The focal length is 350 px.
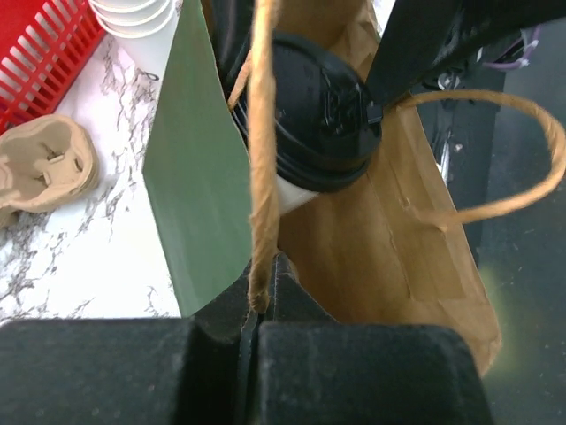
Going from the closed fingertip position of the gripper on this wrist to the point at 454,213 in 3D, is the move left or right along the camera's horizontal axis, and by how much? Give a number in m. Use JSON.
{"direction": "right", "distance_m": 0.095}

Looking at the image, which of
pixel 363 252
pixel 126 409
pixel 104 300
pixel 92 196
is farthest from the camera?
pixel 92 196

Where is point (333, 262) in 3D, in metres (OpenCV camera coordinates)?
(0.041, 0.038, 0.290)

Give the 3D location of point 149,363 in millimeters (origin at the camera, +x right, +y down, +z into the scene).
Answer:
(-13, 13, 32)

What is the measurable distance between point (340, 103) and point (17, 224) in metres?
0.457

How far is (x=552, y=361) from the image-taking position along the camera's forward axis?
407 mm

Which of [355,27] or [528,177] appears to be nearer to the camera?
[355,27]

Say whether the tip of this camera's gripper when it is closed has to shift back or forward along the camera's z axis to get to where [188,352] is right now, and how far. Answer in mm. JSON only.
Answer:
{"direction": "back", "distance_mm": 112}

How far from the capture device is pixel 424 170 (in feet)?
0.641

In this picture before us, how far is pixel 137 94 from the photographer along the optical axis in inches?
18.91

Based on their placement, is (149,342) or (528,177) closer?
(149,342)

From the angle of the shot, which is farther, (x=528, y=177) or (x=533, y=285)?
(x=528, y=177)

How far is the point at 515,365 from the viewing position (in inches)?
15.98

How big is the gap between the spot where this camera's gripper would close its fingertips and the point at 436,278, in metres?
0.108

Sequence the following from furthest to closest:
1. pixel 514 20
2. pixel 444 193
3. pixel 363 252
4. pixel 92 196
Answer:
1. pixel 92 196
2. pixel 363 252
3. pixel 444 193
4. pixel 514 20

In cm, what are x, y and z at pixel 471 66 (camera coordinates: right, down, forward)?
(26.7, -21.4, 49.0)

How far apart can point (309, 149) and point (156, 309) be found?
34.5cm

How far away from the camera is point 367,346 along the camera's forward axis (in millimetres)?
33

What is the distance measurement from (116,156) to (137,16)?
180mm

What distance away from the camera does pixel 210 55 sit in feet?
0.480

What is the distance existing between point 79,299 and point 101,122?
235 mm

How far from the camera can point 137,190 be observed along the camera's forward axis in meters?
0.449

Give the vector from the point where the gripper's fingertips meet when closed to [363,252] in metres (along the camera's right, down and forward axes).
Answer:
(0.064, 0.008, 0.107)

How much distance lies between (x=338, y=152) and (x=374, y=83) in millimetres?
57

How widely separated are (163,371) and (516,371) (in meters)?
0.498

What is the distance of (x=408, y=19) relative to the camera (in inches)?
6.41

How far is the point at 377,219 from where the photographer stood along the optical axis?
0.239 m
